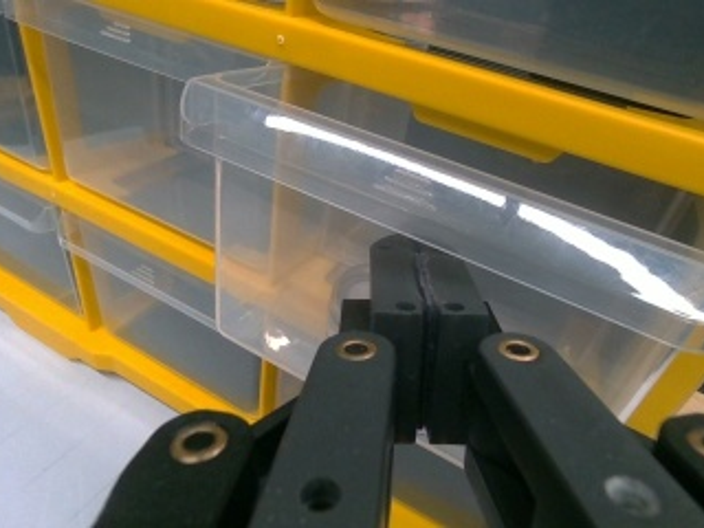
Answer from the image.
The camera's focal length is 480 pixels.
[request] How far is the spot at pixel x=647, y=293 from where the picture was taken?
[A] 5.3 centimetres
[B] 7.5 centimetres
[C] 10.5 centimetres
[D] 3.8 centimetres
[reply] [B]
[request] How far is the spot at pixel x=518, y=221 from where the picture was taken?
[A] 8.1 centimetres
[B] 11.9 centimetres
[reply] [A]
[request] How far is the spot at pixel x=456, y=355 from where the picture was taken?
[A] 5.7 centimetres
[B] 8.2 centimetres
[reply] [B]
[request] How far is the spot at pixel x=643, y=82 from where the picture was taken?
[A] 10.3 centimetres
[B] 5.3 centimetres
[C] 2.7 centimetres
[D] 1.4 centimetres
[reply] [A]
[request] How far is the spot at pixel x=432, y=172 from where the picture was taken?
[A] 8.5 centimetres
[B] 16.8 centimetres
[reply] [A]
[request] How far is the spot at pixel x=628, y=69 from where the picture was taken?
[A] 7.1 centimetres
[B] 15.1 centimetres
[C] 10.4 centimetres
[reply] [C]
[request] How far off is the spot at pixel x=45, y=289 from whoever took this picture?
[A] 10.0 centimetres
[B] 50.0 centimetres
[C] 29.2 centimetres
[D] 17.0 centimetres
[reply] [C]
